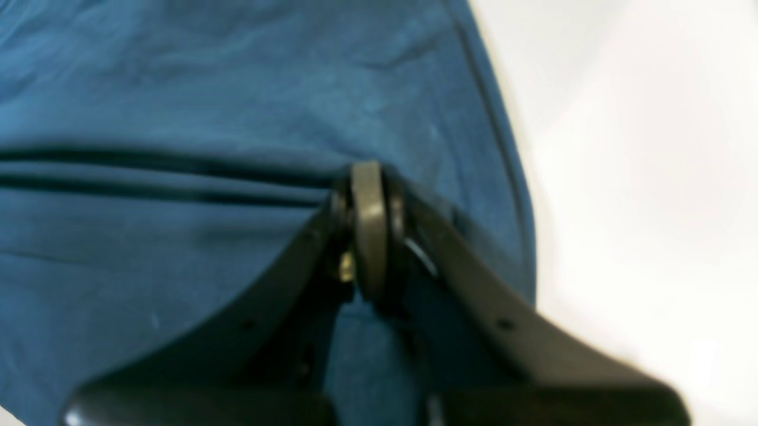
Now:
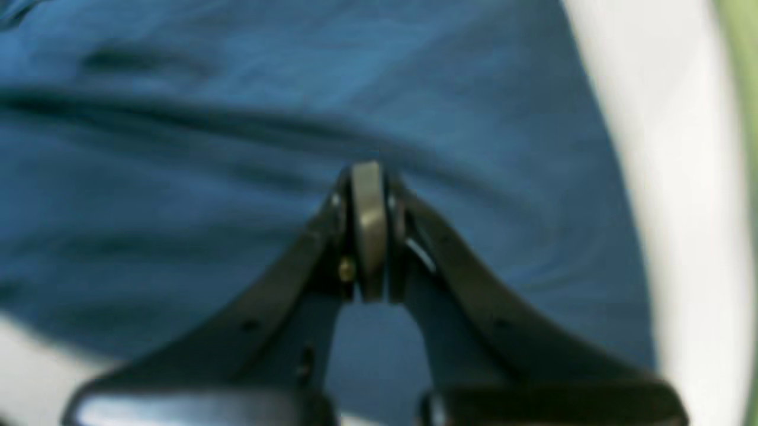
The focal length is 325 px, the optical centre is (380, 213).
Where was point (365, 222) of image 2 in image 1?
moved
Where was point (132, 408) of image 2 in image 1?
on the gripper
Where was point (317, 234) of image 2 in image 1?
on the gripper
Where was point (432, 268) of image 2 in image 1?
on the gripper
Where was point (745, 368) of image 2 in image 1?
out of view
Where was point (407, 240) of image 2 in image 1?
on the gripper
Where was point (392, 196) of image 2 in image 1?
on the gripper
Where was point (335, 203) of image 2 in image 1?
on the gripper
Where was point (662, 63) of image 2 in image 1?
out of view
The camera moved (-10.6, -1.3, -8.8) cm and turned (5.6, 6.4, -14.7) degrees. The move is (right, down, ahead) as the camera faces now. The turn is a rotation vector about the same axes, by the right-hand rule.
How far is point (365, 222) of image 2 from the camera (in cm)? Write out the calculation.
Same point in image 1: it moved, so can't triangulate
Estimated depth ≈ 9.1 cm
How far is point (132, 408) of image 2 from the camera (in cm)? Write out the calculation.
Same point in image 1: it moves with the camera, so can't triangulate
Estimated depth ≈ 3.6 cm
